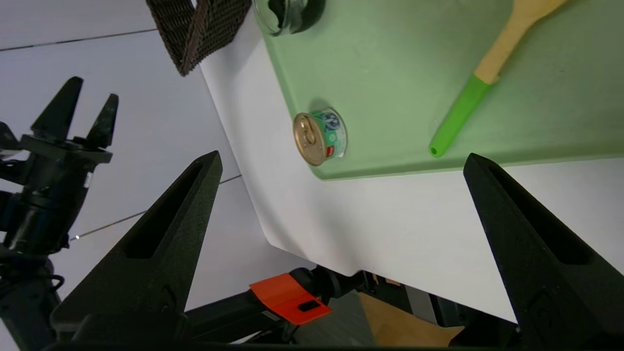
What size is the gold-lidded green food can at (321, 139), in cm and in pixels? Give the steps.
Actual span ≈ 5.8 cm
Opposite edges: (315, 110), (326, 160)
Span in the image = sqrt((326 - 315)^2 + (160 - 110)^2) = 51 px
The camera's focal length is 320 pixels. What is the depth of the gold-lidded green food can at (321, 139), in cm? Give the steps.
Depth = focal length * actual span / span in the image = 320 * 5.8 / 51 = 36.4 cm
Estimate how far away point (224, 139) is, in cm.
82.5
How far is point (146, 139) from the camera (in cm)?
74.7
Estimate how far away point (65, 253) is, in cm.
67.1
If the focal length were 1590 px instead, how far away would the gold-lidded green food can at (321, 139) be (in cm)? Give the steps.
Depth = focal length * actual span / span in the image = 1590 * 5.8 / 51 = 180.8 cm
